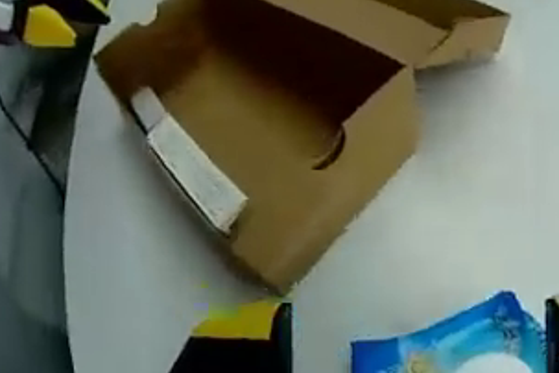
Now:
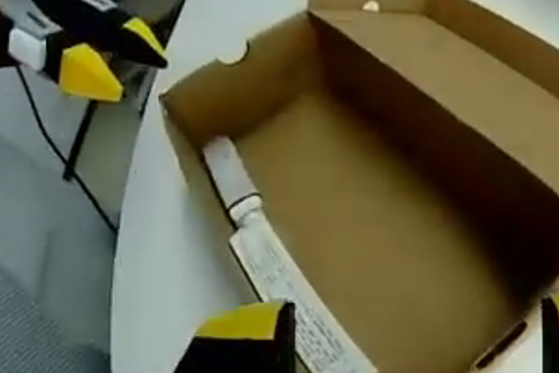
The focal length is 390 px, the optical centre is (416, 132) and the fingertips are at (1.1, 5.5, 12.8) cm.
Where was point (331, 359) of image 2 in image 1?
[216, 196]
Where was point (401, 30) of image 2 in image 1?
out of view
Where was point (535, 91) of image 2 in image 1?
[385, 9]
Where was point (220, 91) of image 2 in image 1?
[139, 46]
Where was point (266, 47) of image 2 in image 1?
[172, 6]
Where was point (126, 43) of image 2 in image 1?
[76, 6]
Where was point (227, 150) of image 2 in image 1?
[148, 93]
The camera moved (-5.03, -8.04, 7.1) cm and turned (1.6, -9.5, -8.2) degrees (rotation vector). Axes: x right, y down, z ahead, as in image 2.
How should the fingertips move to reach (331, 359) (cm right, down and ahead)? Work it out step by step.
In image 1: (216, 196)
Lens distortion: too large to triangulate
Depth by eye ≈ 16.3 cm
Right of the camera ≈ -4.1 cm
Down from the camera ≈ 11.0 cm
From the fingertips = (right, down, depth) − fingertips = (-4.1, 11.0, 16.3) − (1.1, 5.5, 12.8) = (-5.2, 5.5, 3.5) cm
Between the fingers? no
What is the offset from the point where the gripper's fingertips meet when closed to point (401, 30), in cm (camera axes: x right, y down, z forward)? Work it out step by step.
In image 1: out of view, so can't triangulate
Depth by eye ≈ 34.6 cm
Right of the camera ≈ -1.4 cm
Down from the camera ≈ -9.3 cm
From the fingertips = (right, down, depth) − fingertips = (-1.4, -9.3, 34.6) − (1.1, 5.5, 12.8) = (-2.5, -14.8, 21.8) cm
Between the fingers? no
